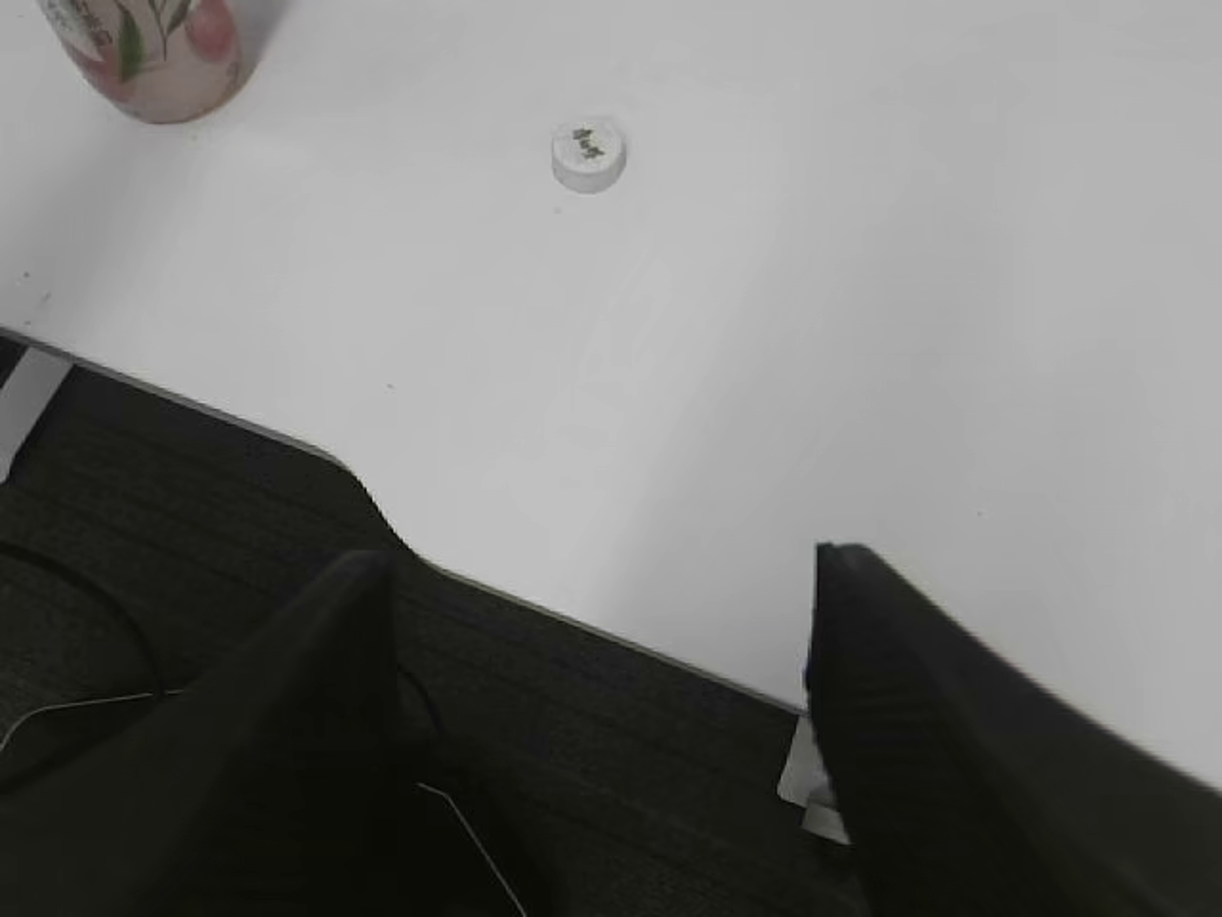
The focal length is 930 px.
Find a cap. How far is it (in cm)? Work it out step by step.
Location: (589, 151)
Endpoints: (550, 156), (625, 156)
Span in the image = 625 - 550 = 75 px
Physical span ≈ 3.0 cm
Distance from the camera = focal length * physical span / span in the image = 930 * 3.0 / 75 = 37.2 cm
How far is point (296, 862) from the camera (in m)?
0.087
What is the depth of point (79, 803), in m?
0.068
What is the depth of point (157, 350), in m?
0.357
